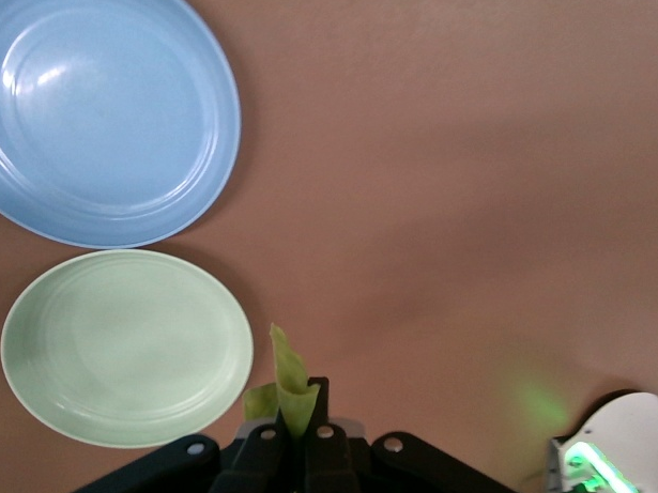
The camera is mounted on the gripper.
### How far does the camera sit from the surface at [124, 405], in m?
0.386 metres

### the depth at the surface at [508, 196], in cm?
40.5 centimetres

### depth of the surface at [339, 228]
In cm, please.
38.0 centimetres

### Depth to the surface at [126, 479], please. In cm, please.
9.7 centimetres

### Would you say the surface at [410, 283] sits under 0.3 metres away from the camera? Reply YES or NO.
NO

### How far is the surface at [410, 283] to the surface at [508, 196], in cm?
13.0 centimetres

